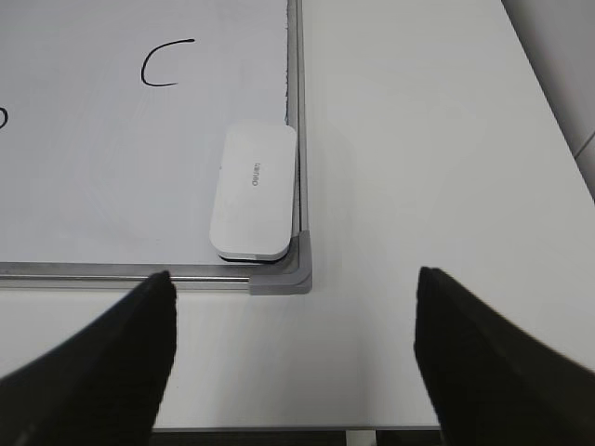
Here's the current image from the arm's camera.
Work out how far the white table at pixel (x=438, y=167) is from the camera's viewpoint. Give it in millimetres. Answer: That's 421 millimetres.
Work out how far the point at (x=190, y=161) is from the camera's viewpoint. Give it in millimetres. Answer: That's 406 millimetres.
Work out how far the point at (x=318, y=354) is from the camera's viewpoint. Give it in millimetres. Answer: That's 320 millimetres.
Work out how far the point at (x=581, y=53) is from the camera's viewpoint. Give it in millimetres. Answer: That's 460 millimetres.
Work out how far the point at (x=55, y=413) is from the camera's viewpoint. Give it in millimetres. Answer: That's 63 millimetres.
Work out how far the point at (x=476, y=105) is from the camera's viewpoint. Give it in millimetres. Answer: That's 471 millimetres.
